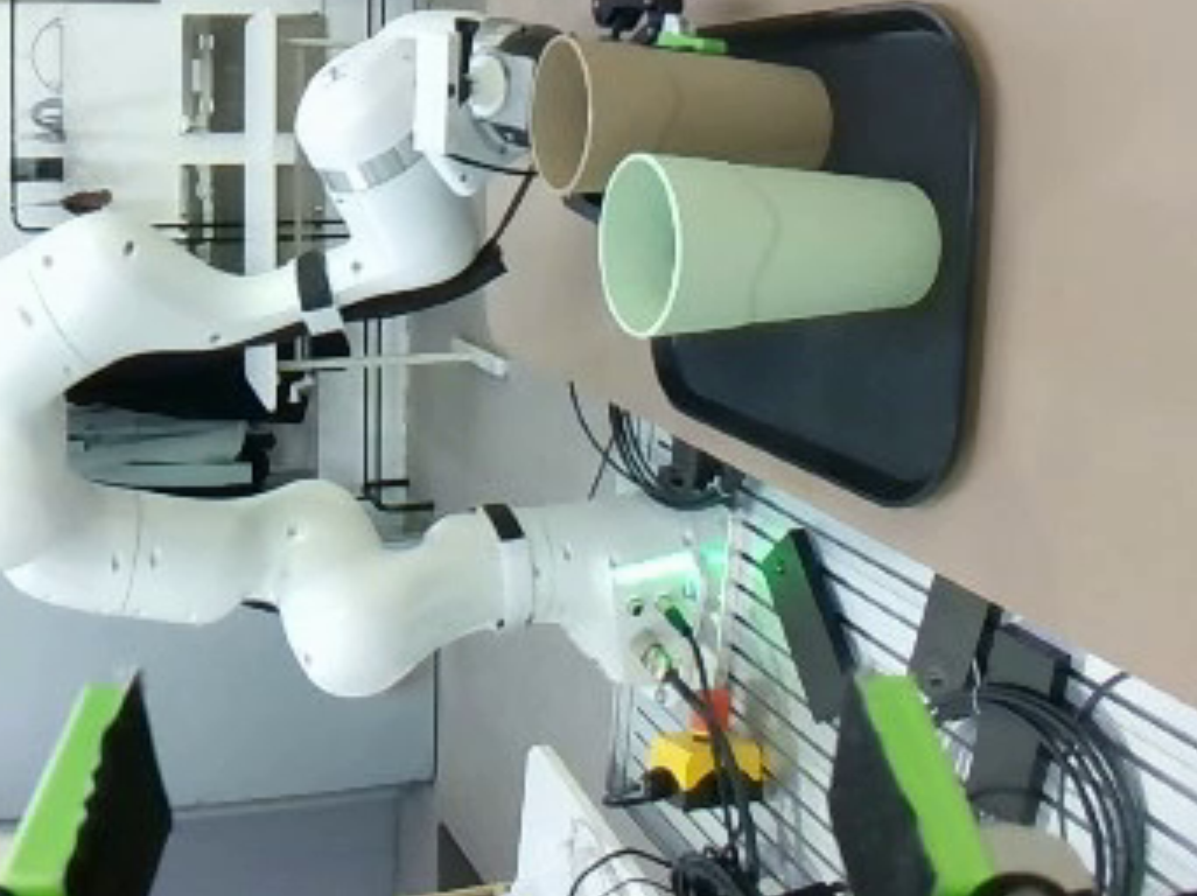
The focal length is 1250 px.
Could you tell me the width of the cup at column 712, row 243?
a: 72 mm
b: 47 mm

a

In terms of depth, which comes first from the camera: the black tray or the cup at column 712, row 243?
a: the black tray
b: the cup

b

